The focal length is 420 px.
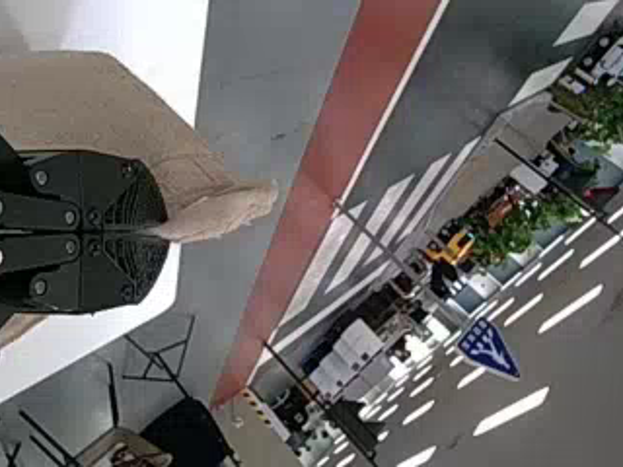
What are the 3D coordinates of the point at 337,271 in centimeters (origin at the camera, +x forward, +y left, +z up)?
(581.1, -35.8, -52.0)

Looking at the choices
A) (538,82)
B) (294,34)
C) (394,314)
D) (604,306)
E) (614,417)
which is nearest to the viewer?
(294,34)

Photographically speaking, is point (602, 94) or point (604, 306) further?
point (602, 94)

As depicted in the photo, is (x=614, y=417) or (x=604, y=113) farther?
(x=604, y=113)

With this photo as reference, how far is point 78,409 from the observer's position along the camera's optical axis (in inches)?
123.90

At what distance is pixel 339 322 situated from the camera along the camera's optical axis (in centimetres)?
917.8

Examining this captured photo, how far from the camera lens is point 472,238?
9879 millimetres

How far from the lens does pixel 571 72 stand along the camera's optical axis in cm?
766.6

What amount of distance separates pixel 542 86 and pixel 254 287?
19.424ft

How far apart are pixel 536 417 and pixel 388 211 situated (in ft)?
9.109

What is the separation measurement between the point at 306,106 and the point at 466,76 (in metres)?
2.271

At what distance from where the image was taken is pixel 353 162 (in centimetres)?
354.0

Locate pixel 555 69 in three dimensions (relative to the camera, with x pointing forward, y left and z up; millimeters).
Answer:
(6656, -3884, 2621)

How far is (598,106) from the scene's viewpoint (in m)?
7.471

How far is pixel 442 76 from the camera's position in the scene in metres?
3.619

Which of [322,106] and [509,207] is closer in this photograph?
[322,106]

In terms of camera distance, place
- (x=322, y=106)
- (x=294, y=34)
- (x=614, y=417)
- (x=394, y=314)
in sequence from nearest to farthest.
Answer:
(x=294, y=34) → (x=322, y=106) → (x=614, y=417) → (x=394, y=314)

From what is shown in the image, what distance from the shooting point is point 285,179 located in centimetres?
289.6

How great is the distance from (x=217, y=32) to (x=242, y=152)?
75.3 centimetres

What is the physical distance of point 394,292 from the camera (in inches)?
381.57

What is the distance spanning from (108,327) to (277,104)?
5.346 ft

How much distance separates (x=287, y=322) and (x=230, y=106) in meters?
4.208

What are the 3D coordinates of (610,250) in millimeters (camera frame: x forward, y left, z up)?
(7344, -5231, -289)
